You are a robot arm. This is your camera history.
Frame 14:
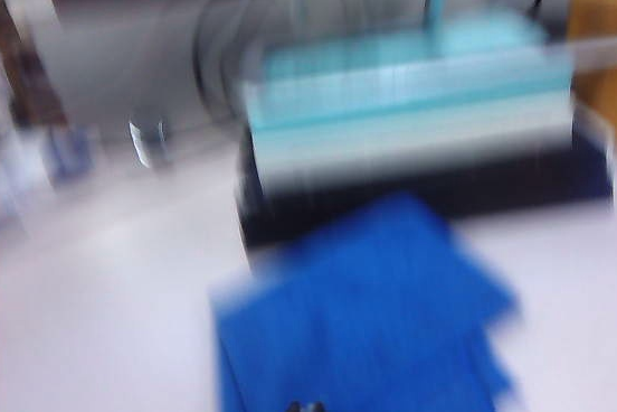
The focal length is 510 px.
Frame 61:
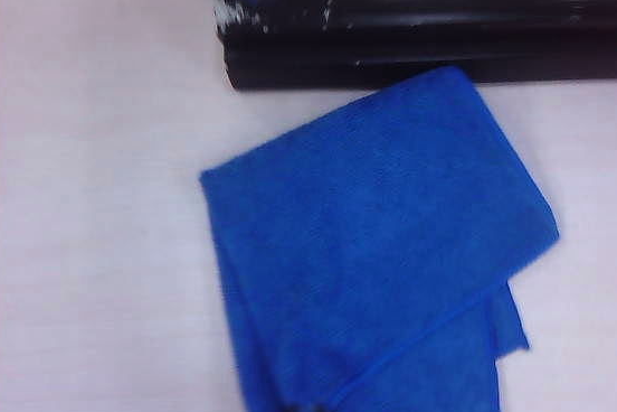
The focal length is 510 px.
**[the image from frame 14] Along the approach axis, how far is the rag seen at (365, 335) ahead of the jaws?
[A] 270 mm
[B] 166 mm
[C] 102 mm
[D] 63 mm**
[B]

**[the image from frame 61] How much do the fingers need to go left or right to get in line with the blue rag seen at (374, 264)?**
right: 18 mm

